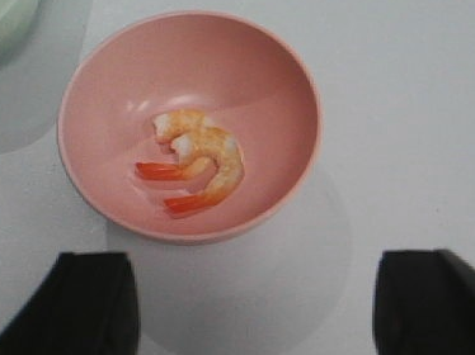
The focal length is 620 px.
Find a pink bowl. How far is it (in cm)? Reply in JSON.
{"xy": [215, 62], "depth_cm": 36.8}
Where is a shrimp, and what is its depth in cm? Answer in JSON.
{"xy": [203, 145], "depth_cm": 35.5}
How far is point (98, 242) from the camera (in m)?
0.35
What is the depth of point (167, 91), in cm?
37.5
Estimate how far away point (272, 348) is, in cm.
32.6
